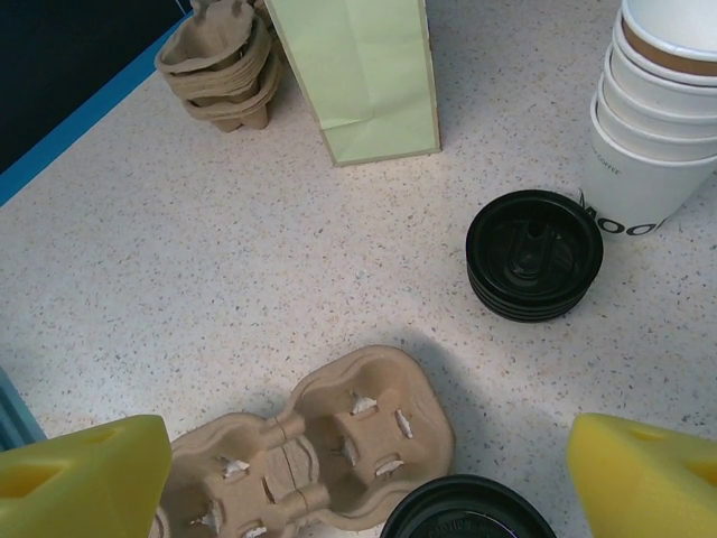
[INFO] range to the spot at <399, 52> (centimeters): 33.4
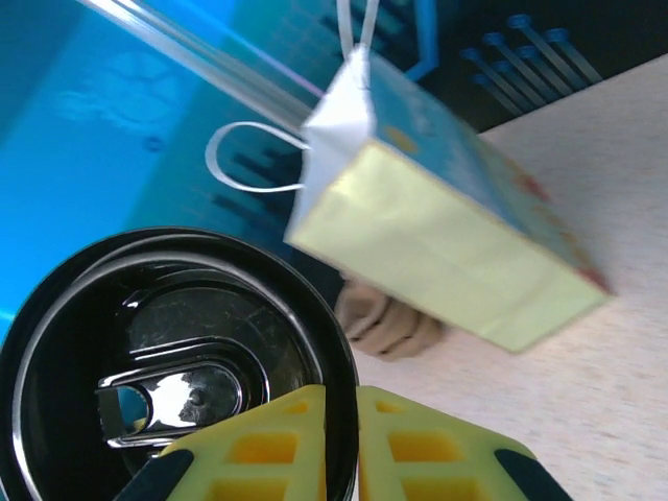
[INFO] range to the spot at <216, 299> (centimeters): 11.3
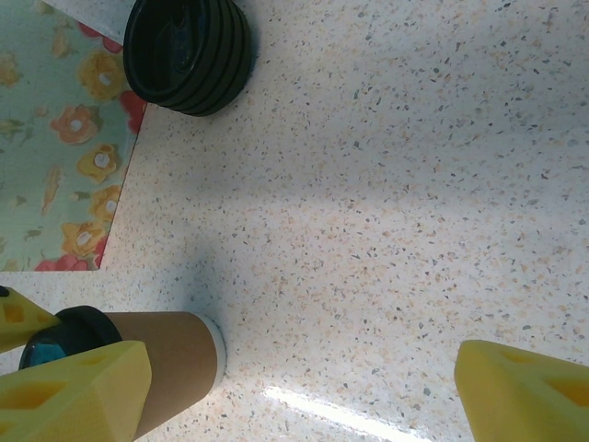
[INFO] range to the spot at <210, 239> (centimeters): 28.0
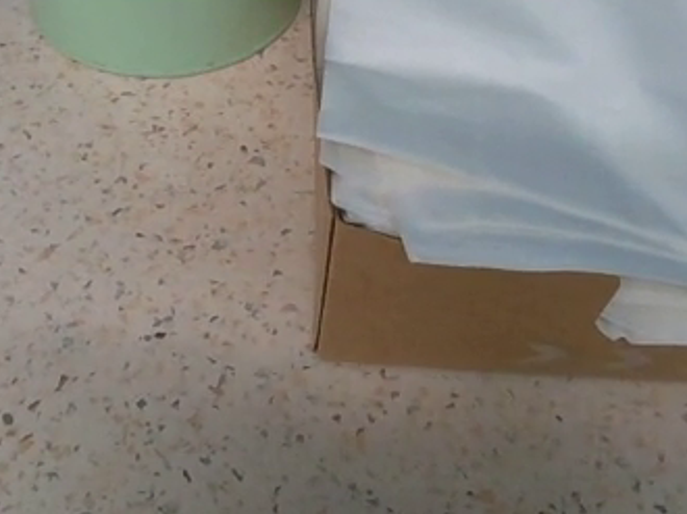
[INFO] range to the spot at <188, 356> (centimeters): 21.6
